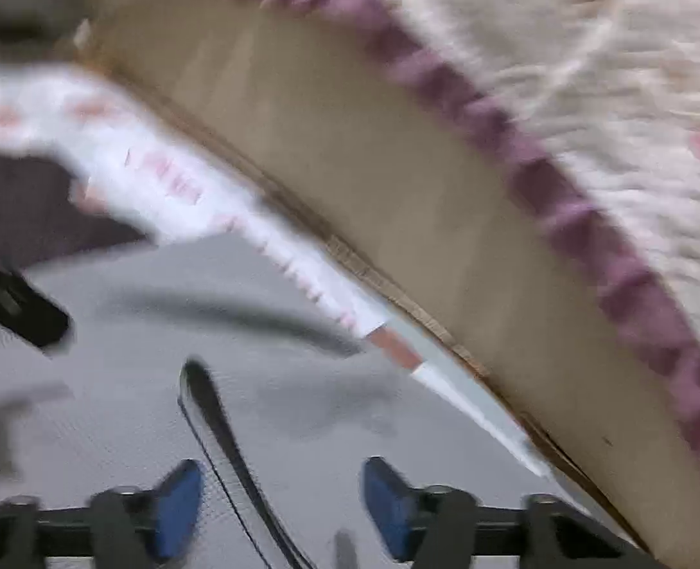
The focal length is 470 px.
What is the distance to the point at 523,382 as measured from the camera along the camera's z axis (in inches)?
14.58

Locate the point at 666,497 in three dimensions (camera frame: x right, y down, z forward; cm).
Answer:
(28.3, 16.5, 31.4)

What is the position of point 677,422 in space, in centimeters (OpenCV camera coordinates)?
(26.5, 9.4, 30.2)

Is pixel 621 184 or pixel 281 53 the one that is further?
pixel 281 53

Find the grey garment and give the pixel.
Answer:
[135, 405]

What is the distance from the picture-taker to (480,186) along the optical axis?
35.7 cm

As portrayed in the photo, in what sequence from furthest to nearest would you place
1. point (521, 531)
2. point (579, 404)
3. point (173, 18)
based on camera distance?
point (173, 18) → point (579, 404) → point (521, 531)

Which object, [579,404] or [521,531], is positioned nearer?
[521,531]

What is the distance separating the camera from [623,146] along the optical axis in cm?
27.2

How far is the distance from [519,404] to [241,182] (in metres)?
0.315

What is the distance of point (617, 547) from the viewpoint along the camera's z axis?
66 mm

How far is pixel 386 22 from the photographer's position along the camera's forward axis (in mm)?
338

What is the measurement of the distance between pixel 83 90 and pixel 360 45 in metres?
0.323

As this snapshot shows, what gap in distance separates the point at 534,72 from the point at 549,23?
0.140 ft

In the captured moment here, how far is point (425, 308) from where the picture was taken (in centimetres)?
40.7

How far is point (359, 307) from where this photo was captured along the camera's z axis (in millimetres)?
365

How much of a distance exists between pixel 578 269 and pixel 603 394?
0.361ft

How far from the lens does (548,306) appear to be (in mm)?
348
